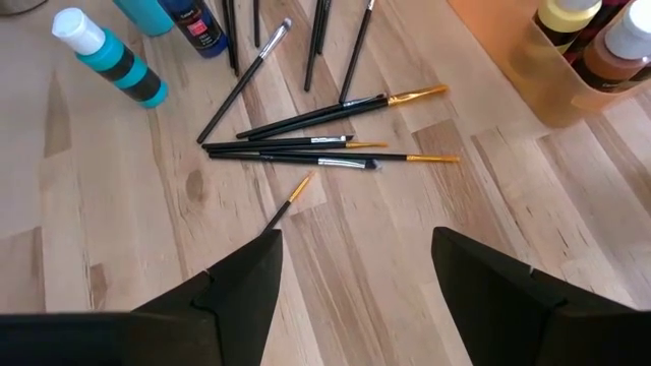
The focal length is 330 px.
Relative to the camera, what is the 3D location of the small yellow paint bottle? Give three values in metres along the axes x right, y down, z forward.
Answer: (0.153, -0.111, 0.216)
